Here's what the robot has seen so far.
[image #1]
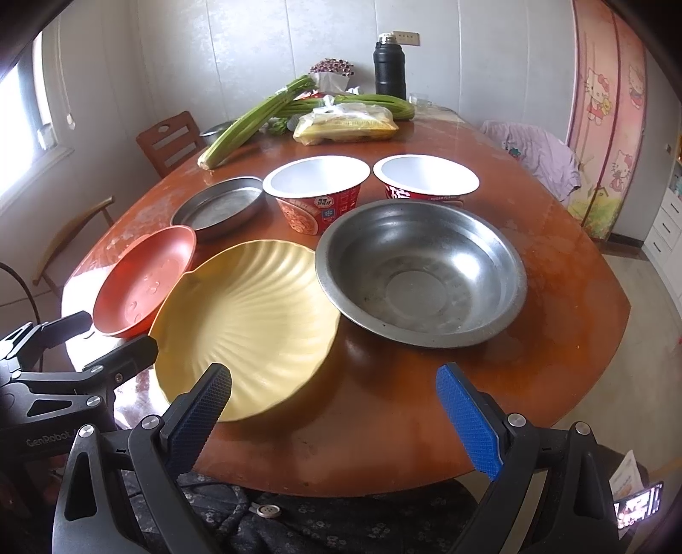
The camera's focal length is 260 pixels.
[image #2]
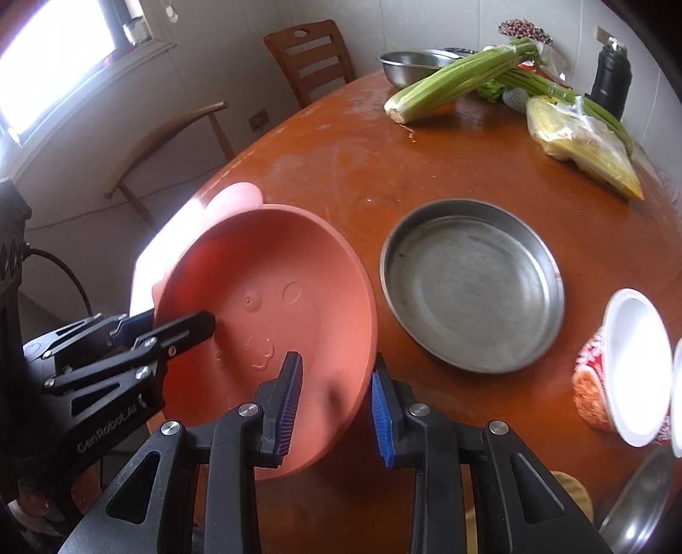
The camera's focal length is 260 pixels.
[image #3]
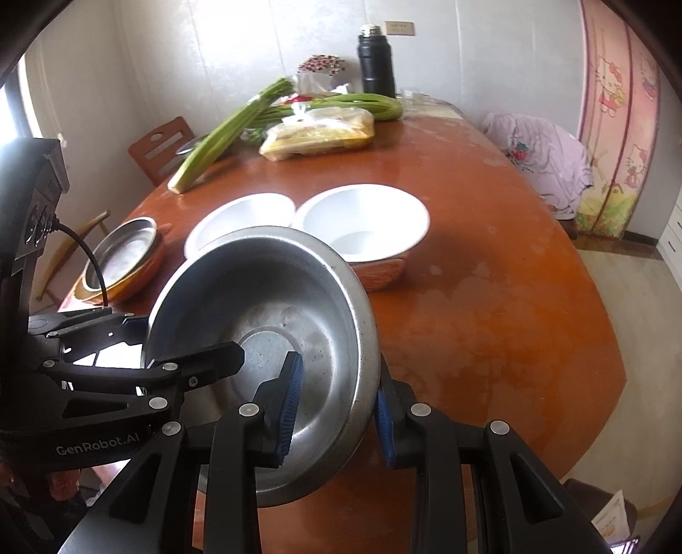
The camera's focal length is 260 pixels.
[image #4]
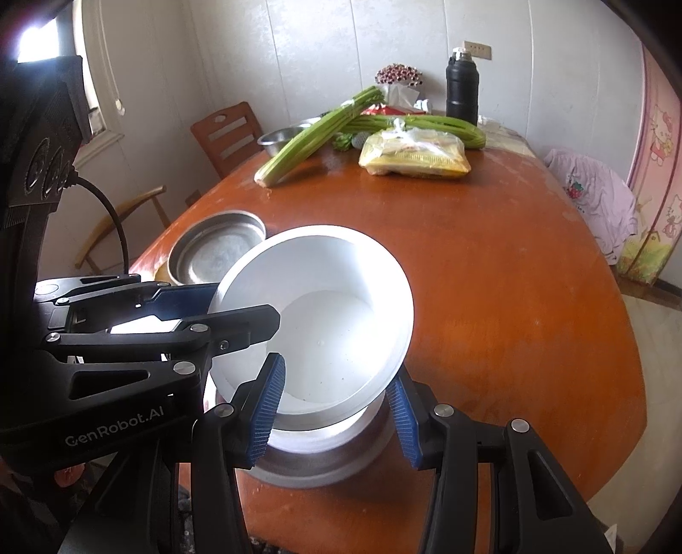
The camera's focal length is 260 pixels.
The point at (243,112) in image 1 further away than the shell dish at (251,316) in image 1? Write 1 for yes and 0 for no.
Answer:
1
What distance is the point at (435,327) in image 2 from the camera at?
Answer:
16.4 cm
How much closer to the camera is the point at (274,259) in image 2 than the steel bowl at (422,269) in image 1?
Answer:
7.0 cm
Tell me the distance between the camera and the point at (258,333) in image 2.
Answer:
14.2 cm
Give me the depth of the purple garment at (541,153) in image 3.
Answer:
79.8 cm
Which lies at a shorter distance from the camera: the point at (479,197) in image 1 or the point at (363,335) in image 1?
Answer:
The point at (363,335) in image 1
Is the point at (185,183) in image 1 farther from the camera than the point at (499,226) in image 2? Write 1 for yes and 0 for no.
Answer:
1
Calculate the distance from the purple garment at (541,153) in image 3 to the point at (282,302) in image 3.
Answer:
132.1 cm
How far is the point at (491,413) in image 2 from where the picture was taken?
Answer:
13.2 cm
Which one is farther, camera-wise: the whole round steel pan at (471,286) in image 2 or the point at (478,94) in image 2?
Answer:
The point at (478,94) in image 2
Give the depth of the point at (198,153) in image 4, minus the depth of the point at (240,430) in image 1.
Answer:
101.3 cm
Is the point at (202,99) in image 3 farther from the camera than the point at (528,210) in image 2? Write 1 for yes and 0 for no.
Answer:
1
